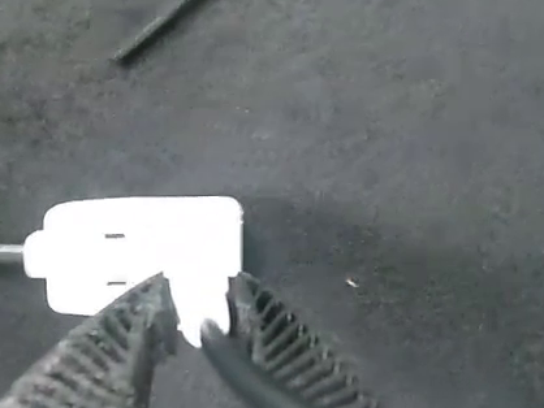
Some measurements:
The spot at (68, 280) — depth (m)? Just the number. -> 0.141
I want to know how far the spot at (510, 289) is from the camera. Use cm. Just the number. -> 15.9
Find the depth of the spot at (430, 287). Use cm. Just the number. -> 16.0
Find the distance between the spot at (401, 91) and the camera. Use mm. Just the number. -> 160
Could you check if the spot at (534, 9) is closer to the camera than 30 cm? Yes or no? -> Yes
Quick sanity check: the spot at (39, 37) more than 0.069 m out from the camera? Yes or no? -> Yes
